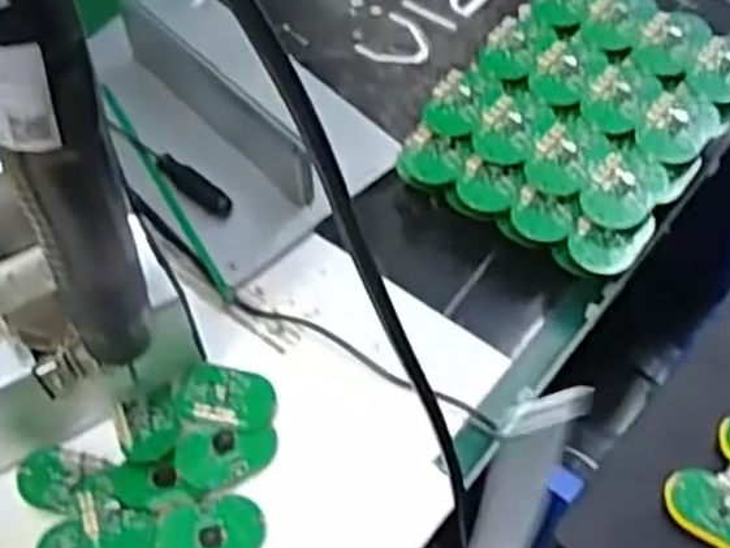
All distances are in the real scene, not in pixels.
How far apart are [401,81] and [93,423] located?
0.970ft

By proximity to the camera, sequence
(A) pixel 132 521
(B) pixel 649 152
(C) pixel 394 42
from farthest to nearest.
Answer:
(C) pixel 394 42
(B) pixel 649 152
(A) pixel 132 521

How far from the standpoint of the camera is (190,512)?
438 millimetres

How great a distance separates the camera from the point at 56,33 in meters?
0.255

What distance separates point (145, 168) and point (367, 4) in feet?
0.679

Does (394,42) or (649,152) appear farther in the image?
(394,42)

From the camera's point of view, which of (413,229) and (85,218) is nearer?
(85,218)

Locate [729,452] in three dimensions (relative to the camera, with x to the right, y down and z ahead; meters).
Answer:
(0.202, 0.100, 0.528)

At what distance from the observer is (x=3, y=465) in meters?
0.452

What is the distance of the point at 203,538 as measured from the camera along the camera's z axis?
42.4 centimetres

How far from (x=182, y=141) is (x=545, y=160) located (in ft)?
0.728

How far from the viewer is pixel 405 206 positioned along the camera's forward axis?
53.9 cm

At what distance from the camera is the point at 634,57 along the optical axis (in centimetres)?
54.3

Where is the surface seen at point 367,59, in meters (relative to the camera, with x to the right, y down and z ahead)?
(0.001, -0.143, 0.613)

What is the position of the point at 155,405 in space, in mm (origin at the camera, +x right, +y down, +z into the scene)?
(-110, 69, 467)

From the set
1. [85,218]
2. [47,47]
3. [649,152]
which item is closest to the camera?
[47,47]

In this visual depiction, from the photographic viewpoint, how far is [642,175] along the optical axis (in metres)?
0.494

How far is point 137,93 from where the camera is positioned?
586mm

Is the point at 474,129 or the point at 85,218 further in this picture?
the point at 474,129

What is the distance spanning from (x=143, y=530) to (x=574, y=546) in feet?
0.764

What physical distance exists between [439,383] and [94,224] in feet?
0.711

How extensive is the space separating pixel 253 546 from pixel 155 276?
138 mm

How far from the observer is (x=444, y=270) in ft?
1.702
